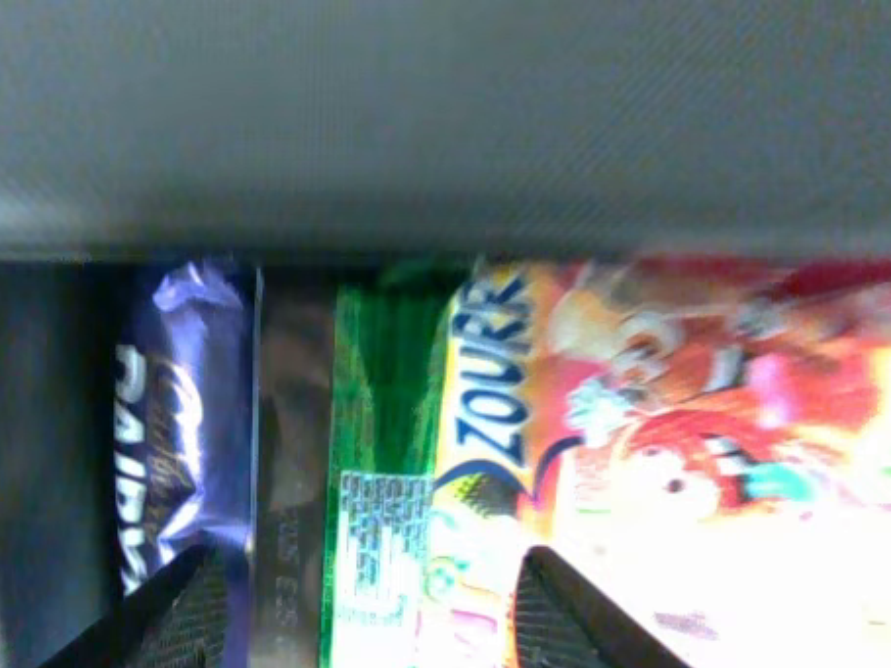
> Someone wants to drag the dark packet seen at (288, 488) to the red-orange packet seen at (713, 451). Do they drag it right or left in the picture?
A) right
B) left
A
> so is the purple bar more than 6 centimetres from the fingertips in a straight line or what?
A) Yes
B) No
B
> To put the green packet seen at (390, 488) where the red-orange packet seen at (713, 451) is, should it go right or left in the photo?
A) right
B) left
A
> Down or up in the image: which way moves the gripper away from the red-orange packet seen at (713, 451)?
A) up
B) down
B
